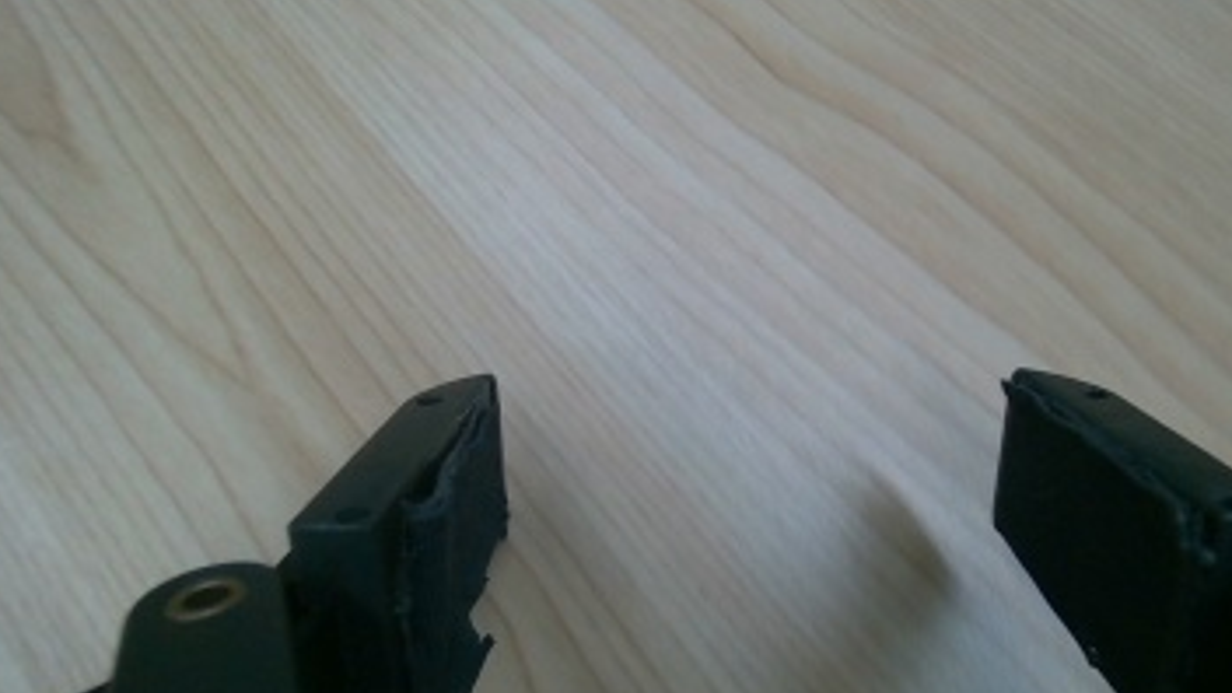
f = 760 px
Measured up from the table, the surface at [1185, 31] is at 0 millimetres.
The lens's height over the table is 108 millimetres.
